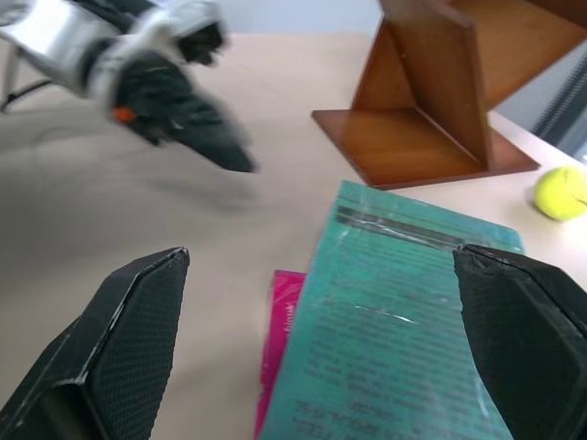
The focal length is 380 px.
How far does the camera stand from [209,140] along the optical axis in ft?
0.84

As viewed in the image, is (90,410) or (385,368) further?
(385,368)

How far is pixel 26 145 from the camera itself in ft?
1.01

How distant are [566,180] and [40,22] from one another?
1.520ft

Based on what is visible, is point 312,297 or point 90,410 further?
point 312,297

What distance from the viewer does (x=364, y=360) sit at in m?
0.19

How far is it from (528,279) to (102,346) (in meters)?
0.08

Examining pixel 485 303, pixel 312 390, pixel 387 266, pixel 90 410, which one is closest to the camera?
pixel 90 410

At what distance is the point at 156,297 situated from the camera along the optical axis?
0.08m

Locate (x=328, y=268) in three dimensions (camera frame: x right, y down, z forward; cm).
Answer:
(2.2, 3.0, 23.7)

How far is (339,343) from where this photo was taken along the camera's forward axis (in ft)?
0.65

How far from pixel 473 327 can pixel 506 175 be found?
417 millimetres

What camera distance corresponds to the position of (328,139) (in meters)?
0.43

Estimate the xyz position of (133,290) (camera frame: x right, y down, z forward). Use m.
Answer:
(-0.030, 0.013, 0.071)

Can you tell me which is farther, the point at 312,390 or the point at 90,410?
the point at 312,390

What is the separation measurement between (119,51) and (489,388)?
275mm

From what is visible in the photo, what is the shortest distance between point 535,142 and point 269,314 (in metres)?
0.48

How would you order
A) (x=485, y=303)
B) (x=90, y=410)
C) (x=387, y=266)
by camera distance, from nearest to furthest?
(x=90, y=410) → (x=485, y=303) → (x=387, y=266)

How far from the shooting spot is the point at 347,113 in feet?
1.53

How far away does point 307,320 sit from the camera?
0.21 meters

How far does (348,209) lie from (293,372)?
137 millimetres

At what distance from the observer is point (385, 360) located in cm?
19.2

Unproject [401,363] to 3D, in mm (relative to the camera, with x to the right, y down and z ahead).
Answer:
(55, 73, 193)
